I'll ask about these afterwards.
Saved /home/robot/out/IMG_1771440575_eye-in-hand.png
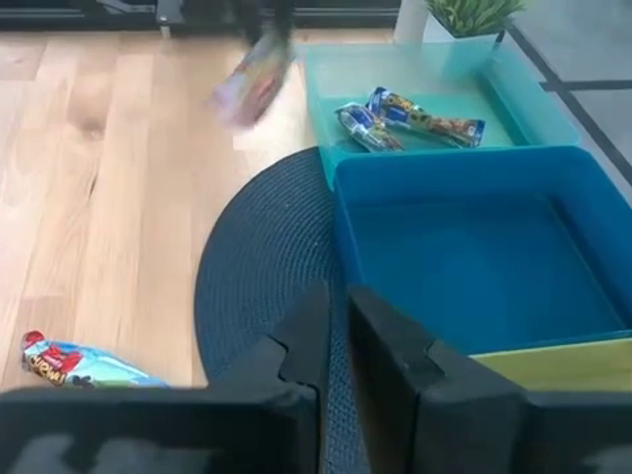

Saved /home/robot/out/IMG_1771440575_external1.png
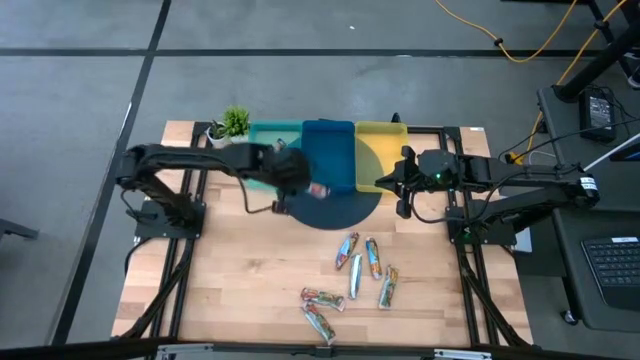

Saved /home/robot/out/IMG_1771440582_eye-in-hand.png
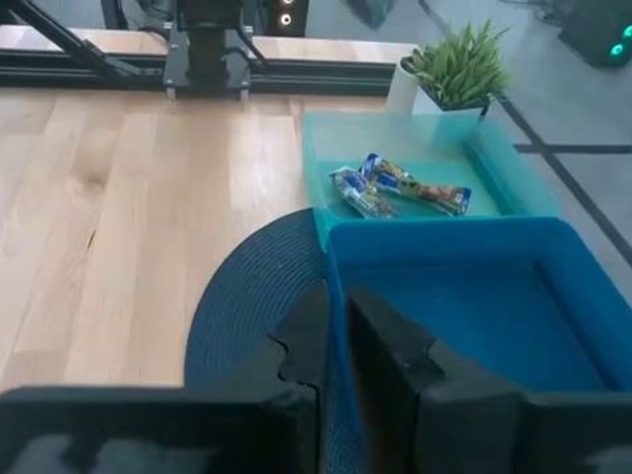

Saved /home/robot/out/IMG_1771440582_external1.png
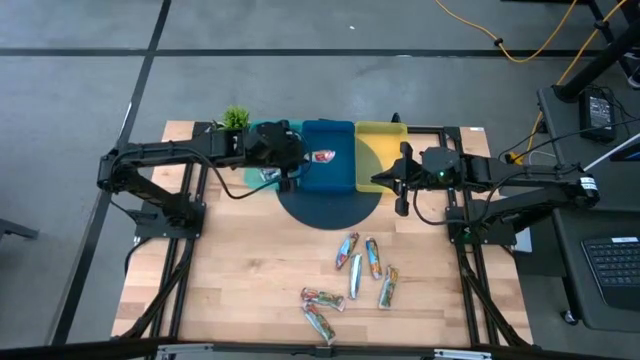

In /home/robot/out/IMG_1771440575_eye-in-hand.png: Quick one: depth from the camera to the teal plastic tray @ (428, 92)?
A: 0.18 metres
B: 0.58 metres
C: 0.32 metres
B: 0.58 metres
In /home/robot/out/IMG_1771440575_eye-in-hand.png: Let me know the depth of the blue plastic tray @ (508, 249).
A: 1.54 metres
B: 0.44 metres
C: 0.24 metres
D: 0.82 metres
B: 0.44 metres
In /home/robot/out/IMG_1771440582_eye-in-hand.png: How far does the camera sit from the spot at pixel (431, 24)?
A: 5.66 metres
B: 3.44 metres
B: 3.44 metres
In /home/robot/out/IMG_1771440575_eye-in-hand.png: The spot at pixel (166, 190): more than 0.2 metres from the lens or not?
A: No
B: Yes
B: Yes
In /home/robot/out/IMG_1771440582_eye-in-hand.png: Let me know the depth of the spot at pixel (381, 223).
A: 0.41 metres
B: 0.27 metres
A: 0.41 metres
